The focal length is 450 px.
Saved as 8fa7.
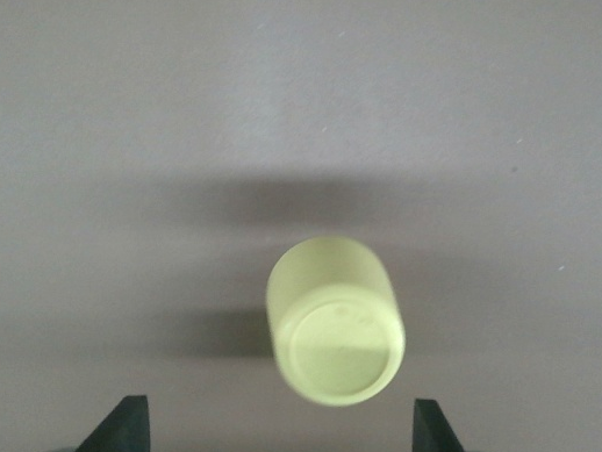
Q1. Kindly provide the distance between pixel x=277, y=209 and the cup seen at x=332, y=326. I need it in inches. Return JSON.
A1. {"estimate_in": 3.9}

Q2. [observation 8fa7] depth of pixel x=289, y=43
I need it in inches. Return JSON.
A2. {"estimate_in": 10.0}

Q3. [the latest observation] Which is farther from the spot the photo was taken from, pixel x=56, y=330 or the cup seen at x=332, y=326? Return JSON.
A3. {"estimate": "pixel x=56, y=330"}

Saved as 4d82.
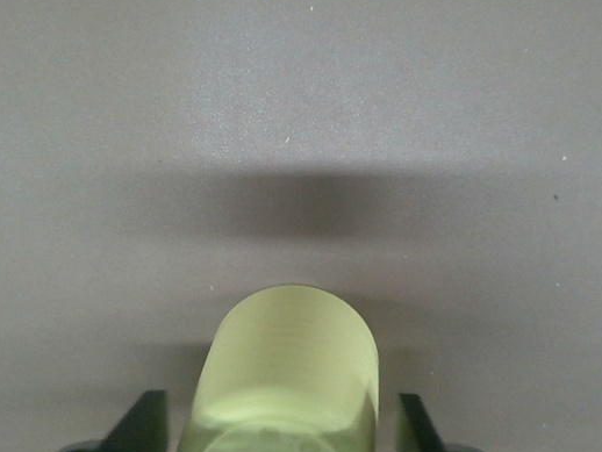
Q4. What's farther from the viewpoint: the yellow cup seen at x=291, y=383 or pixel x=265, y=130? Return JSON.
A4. {"estimate": "pixel x=265, y=130"}

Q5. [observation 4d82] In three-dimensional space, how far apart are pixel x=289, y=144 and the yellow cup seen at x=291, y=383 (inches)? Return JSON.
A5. {"estimate_in": 4.0}

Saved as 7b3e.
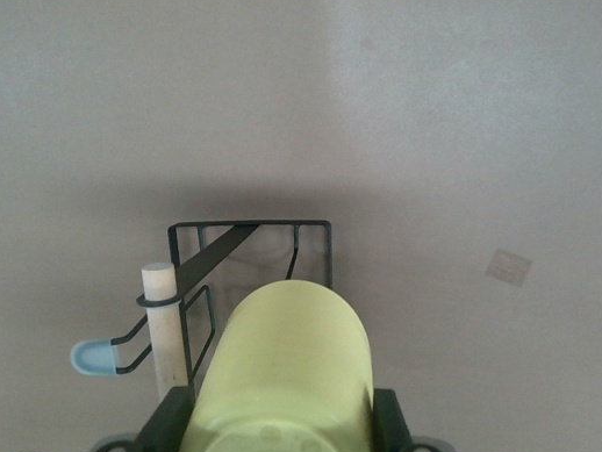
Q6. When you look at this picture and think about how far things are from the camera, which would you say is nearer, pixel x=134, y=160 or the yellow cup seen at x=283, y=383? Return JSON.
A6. {"estimate": "yellow cup seen at x=283, y=383"}

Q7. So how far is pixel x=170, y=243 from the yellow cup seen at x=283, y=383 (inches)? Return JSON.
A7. {"estimate_in": 10.7}

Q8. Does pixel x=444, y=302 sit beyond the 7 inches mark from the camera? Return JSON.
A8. {"estimate": true}

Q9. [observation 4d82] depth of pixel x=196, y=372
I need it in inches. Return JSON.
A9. {"estimate_in": 8.0}

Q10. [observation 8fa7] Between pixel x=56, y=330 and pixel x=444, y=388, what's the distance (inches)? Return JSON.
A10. {"estimate_in": 9.7}

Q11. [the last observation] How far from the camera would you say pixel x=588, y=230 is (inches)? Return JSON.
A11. {"estimate_in": 13.0}

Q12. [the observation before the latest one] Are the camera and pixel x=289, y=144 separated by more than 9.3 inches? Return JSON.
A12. {"estimate": false}

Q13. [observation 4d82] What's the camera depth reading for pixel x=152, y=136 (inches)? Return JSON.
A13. {"estimate_in": 7.6}

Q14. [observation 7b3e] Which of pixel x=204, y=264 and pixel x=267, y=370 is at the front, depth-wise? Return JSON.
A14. {"estimate": "pixel x=267, y=370"}

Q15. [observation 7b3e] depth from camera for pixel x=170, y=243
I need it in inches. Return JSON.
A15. {"estimate_in": 14.7}

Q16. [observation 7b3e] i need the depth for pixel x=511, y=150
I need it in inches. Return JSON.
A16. {"estimate_in": 12.9}

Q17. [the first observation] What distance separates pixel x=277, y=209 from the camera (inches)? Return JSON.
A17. {"estimate_in": 10.5}

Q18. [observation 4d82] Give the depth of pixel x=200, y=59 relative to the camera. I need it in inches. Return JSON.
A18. {"estimate_in": 7.4}

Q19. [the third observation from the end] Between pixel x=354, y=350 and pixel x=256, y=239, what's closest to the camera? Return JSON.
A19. {"estimate": "pixel x=354, y=350"}

